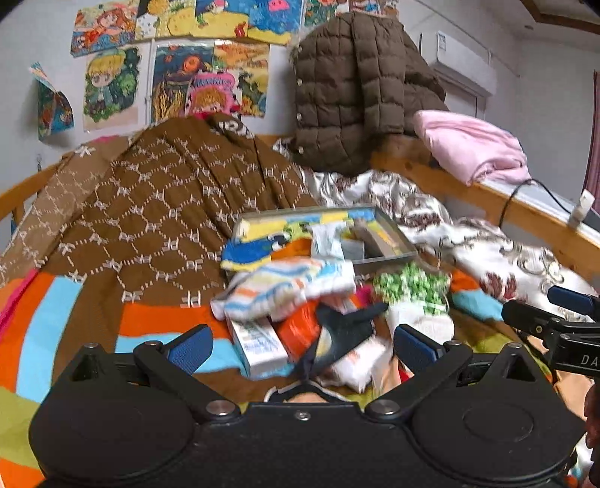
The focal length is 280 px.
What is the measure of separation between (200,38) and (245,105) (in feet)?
1.323

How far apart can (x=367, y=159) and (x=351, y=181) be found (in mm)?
129

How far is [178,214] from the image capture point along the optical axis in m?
0.594

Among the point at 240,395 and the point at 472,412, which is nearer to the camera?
the point at 472,412

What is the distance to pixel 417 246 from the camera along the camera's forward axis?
57.8 centimetres

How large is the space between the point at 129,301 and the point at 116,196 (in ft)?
1.094

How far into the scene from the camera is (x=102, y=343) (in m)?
0.276

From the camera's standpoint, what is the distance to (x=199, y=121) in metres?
0.844

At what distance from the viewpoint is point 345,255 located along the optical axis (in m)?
0.530

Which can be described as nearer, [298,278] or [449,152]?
[298,278]

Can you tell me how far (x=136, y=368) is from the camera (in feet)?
0.260

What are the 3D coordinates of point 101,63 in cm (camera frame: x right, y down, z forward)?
(-85.7, -82.8, 72.5)

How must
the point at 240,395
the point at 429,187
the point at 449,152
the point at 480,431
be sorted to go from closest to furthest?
1. the point at 480,431
2. the point at 240,395
3. the point at 449,152
4. the point at 429,187

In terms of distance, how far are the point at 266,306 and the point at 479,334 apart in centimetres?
33.1

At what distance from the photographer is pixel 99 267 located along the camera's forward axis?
36.6cm

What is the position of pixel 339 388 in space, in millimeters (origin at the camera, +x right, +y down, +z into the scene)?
(44, 161, 323)

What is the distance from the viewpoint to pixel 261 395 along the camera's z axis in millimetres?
295
